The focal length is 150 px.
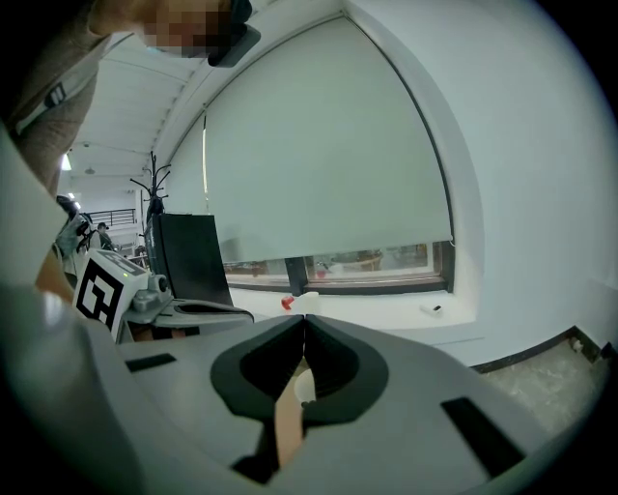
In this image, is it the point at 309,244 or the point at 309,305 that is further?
the point at 309,244

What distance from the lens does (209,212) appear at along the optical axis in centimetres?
120.9

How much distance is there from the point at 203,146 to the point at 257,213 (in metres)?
1.14

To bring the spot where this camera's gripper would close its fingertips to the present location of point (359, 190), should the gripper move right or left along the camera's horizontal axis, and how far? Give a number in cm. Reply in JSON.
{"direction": "right", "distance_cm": 24.3}

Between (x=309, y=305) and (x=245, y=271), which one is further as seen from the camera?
(x=245, y=271)

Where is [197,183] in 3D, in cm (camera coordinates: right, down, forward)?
(-118.6, -67.1, 126.4)

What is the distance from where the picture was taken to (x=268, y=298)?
101.1cm

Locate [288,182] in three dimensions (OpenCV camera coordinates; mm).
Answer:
(-120, -368, 797)

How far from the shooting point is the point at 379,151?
0.57 meters

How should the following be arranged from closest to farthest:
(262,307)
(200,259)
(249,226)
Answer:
1. (200,259)
2. (262,307)
3. (249,226)

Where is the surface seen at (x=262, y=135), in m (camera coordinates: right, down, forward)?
(-0.317, -0.745, 0.826)

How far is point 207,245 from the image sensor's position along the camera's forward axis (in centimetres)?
80.8

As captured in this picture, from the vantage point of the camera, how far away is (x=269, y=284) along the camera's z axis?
1155 mm

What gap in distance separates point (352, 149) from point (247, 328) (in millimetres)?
787

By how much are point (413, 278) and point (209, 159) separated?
75.17 inches

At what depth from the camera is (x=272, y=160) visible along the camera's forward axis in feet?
2.69

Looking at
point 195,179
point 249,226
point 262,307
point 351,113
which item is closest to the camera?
point 351,113

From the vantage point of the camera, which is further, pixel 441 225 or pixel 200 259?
pixel 200 259

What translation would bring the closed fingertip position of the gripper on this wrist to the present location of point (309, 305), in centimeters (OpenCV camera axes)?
(0.8, 24.9, 60.5)

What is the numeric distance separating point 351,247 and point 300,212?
33.5 cm

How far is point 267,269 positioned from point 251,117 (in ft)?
4.18

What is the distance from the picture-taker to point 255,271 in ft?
4.66

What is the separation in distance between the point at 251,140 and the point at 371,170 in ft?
2.77

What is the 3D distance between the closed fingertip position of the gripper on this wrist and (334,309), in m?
0.69

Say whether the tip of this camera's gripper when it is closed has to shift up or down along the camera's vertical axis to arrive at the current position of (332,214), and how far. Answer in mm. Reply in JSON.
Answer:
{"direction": "up", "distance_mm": 214}

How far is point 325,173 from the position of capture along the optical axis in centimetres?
69.6

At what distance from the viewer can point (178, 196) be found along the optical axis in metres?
1.56
